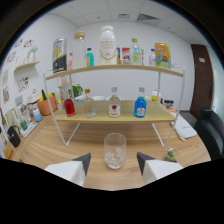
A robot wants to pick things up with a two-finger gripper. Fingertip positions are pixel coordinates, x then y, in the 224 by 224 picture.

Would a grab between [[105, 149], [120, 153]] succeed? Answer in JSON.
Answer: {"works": false, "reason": "too_narrow"}

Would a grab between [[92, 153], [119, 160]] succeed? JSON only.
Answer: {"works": false, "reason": "slips"}

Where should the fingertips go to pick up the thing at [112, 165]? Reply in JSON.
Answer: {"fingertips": [[101, 147], [128, 146]]}

